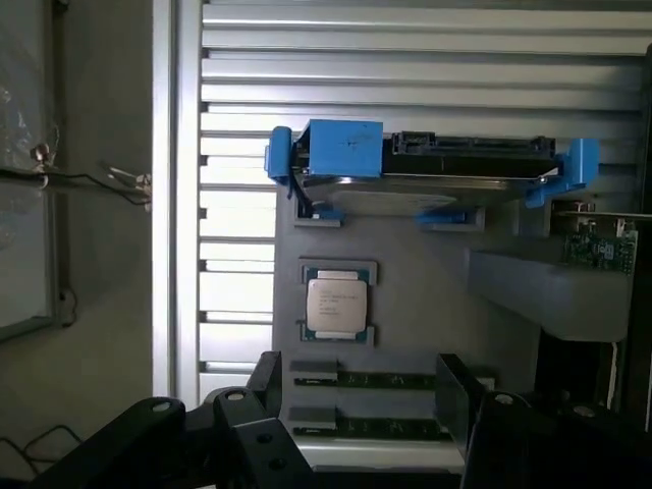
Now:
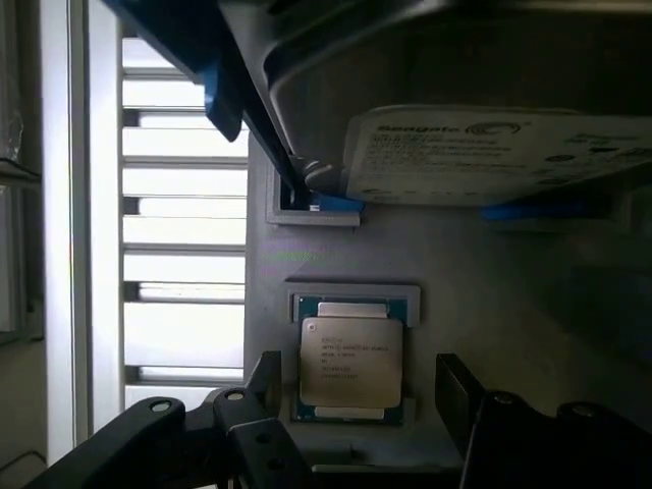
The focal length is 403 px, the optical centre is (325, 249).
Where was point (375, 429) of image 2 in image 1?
[351, 346]
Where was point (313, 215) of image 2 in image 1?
[314, 220]
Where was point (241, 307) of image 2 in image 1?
[272, 275]
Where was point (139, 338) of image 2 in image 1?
[208, 298]
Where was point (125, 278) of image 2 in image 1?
[200, 257]
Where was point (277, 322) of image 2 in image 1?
[293, 282]
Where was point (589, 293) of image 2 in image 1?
[475, 266]
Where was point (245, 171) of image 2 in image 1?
[275, 193]
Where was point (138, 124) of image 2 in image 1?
[208, 164]
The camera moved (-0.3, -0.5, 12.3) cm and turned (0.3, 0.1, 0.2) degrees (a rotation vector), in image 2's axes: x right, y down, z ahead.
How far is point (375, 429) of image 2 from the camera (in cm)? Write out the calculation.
In image 1: (351, 346)
Lens distortion: small
Without the rotation = (351, 346) rotated by (-0.3, -0.1, -0.2) degrees = (351, 348)
Shift in y = 348 − 429 = -81 px
Pixels from centre = 348 − 249 = 99 px
Depth = (focal length × move down − pixels from centre × move ahead) ÷ shift = (403 × (-0.5) − 99 × 12.3) ÷ (-81) = (-201.5 − 1217.7) ÷ (-81) = -1419.2 ÷ (-81) = 17.5 cm
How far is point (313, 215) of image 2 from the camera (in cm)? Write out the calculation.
In image 1: (314, 220)
Lens distortion: small
Without the rotation = (314, 220) rotated by (-0.3, -0.1, -0.2) degrees = (313, 222)
Shift in y = 222 − 215 = 7 px, too small to triangulate
Estimated depth ≈ 14.0 cm
